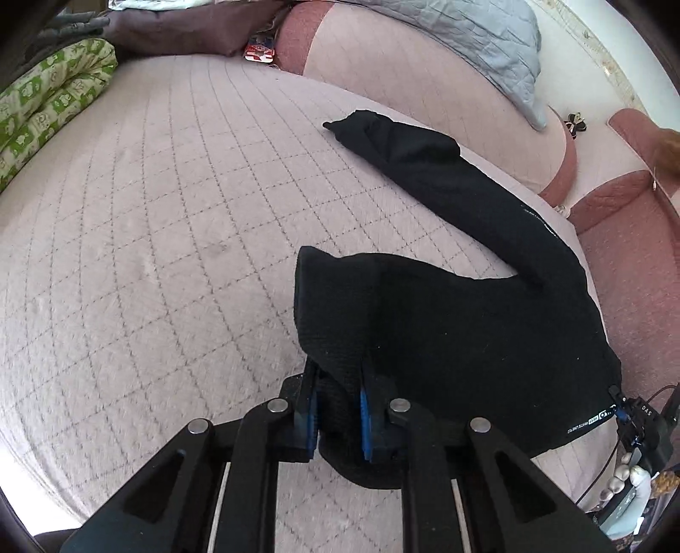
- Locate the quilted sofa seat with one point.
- [149, 234]
